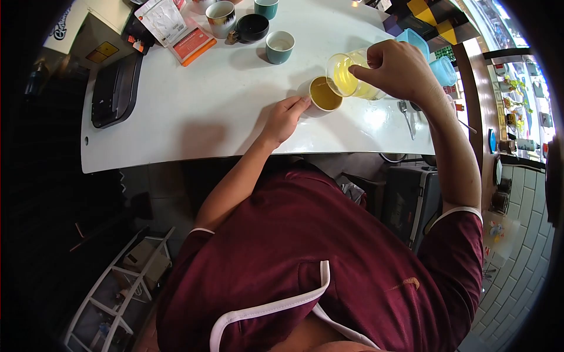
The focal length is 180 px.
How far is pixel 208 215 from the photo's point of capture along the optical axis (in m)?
0.32

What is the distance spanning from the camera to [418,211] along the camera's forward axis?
29.00 inches

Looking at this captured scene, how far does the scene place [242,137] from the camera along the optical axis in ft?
1.41

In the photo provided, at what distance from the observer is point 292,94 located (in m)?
0.42

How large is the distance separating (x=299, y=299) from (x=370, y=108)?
20.09 inches

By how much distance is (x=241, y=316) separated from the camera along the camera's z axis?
0.383 feet

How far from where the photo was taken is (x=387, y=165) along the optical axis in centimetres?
151.0

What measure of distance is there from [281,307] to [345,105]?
47.6 cm

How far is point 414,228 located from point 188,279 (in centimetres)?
99.9

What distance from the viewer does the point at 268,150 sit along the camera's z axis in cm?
34.0

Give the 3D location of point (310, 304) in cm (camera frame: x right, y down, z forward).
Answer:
(2.3, 11.0, 13.2)

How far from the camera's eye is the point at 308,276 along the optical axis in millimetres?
162

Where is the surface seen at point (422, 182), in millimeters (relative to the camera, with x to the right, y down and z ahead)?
(686, 6, 708)

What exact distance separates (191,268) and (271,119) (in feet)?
0.95

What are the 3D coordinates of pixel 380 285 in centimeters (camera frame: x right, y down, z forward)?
(10.3, 11.1, 14.9)

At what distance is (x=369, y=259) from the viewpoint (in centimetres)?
18.1

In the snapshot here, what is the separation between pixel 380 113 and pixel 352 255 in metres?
0.46
